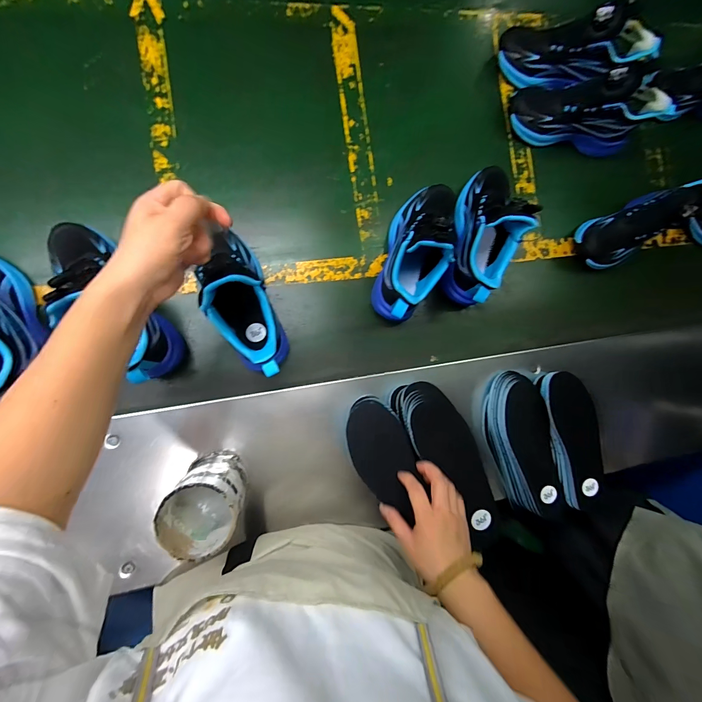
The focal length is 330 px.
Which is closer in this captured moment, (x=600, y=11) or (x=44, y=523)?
(x=44, y=523)

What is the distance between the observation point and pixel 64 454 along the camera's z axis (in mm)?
234

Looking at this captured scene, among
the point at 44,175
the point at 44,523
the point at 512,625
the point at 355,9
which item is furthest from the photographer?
the point at 355,9

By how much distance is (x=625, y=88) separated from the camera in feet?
1.595

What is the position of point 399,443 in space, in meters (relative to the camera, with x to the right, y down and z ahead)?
(0.070, 0.134, 0.476)

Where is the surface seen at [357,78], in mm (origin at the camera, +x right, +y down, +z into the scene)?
(11, -451, 542)

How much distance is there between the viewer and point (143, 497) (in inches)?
18.27

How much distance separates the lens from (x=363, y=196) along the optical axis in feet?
1.774

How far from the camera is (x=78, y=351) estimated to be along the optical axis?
9.20 inches

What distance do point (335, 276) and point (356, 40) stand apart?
1.300 ft

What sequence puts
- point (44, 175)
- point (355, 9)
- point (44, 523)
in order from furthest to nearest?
point (355, 9) > point (44, 175) > point (44, 523)

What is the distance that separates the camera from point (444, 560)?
1.093 ft

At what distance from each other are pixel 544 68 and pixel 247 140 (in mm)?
514

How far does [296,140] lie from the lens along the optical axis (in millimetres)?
530

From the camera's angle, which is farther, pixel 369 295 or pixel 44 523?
pixel 369 295

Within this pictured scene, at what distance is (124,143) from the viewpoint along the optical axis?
1.651 feet

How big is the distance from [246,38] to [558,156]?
63.2cm

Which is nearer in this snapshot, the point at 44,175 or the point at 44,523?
the point at 44,523

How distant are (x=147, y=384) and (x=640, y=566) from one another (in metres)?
0.832

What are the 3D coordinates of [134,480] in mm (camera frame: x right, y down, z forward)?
(-302, 182, 458)

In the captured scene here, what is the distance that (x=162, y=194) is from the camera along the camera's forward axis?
0.271m

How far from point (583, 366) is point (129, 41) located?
1667 millimetres

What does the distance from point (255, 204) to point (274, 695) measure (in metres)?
0.543
